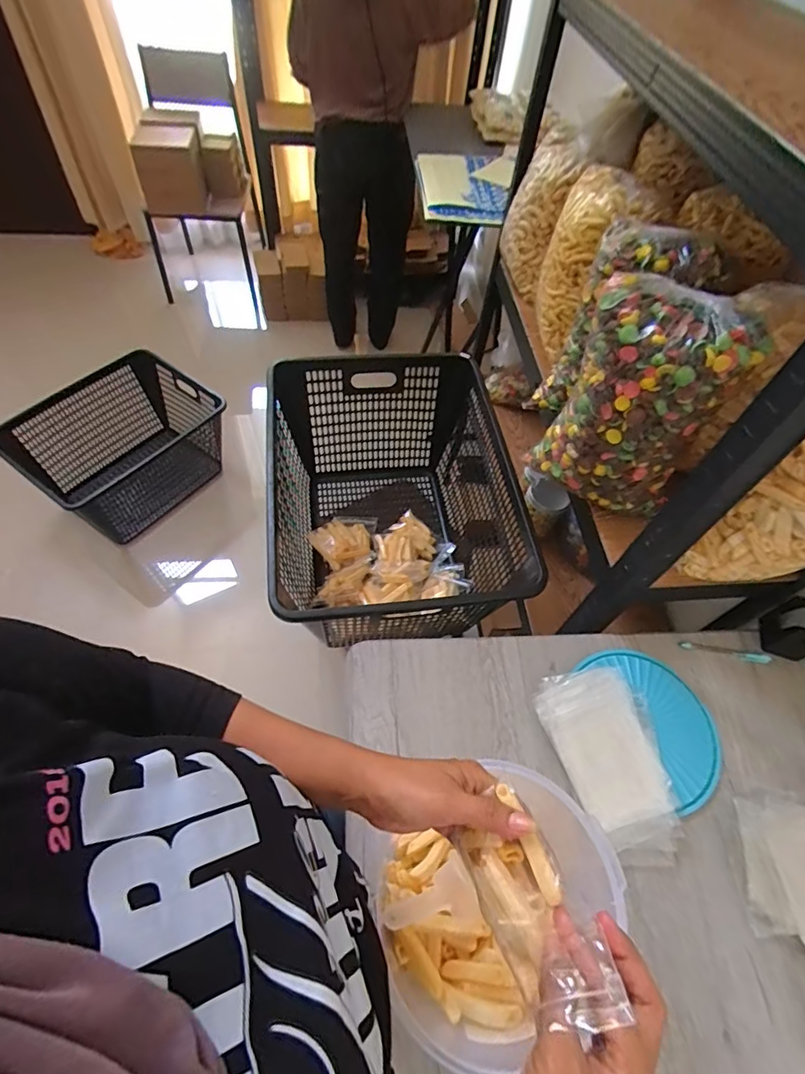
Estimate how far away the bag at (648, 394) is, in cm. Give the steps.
Opposite edges: (700, 291), (592, 504)
Real span parallel to the image plane ≈ 31.1 cm
Apparent span = sqrt((700 - 592)^2 + (504 - 291)^2) = 239 px
Focal length ≈ 490 px
Distance = focal length * real span / apparent span = 490 * 31.1 / 239 = 63.8 cm
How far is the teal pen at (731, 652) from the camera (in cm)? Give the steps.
Opposite edges: (679, 646), (772, 659)
Real span parallel to the image plane ≈ 14.0 cm
Apparent span = sqrt((772 - 679)^2 + (659 - 646)^2) = 94 px
Distance = focal length * real span / apparent span = 490 * 14.0 / 94 = 73.0 cm
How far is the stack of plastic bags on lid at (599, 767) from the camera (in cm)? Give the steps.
Opposite edges: (569, 674), (664, 866)
Real span parallel to the image plane ≈ 27.1 cm
Apparent span = sqrt((664 - 569)^2 + (866 - 674)^2) = 214 px
Distance = focal length * real span / apparent span = 490 * 27.1 / 214 = 62.1 cm
